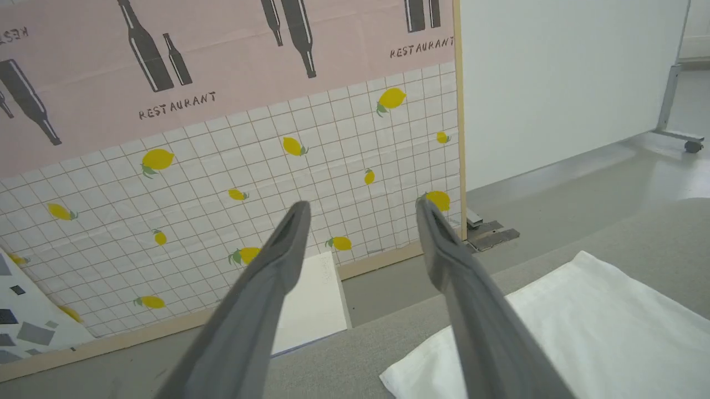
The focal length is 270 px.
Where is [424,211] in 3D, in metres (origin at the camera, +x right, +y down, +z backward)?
(0.029, 0.009, -0.113)

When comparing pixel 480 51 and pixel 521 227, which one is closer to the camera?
pixel 480 51

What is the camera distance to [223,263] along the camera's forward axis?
818 millimetres

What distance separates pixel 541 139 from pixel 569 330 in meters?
1.038

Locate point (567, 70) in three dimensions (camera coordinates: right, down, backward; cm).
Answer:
(81.4, -45.9, -100.8)

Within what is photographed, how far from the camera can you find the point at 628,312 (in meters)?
0.305

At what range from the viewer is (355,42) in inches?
25.24

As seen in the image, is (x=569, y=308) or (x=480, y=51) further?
(x=480, y=51)

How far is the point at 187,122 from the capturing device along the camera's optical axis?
0.630m

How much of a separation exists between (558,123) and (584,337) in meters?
1.092

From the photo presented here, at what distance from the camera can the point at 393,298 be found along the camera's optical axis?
33.40 inches

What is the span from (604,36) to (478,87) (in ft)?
1.844

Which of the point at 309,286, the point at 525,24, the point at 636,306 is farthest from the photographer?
the point at 525,24

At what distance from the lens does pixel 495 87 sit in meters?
0.969

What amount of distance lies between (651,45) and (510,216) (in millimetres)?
947

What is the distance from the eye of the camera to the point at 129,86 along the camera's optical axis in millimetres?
569

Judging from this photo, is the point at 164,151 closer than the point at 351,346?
No

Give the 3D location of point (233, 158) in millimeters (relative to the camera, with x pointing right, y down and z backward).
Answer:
(-304, -80, -691)

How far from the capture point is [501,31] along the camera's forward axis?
2.914 feet

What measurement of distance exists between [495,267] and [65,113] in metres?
1.188

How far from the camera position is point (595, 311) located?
317 mm

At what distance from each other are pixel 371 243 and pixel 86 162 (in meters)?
0.783

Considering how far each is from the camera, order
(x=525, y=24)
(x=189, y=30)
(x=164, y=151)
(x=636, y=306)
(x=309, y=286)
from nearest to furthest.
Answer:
(x=636, y=306) < (x=189, y=30) < (x=164, y=151) < (x=309, y=286) < (x=525, y=24)
